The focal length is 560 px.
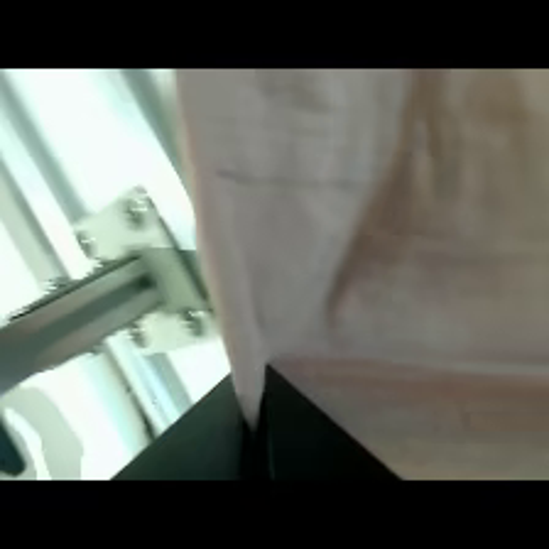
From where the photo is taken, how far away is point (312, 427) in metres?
0.121

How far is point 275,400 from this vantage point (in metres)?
0.136

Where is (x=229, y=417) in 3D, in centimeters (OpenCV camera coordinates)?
(-0.2, 2.5, 12.6)

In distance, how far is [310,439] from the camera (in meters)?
0.115

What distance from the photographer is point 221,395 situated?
5.47 inches

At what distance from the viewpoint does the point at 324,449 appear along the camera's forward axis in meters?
0.111

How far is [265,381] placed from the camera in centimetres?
15.1

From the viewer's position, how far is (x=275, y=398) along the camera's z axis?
13.8cm

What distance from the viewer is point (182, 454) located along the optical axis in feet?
0.356

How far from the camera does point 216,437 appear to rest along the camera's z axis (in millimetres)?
116

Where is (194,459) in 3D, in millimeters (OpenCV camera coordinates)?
(-8, 29, 107)
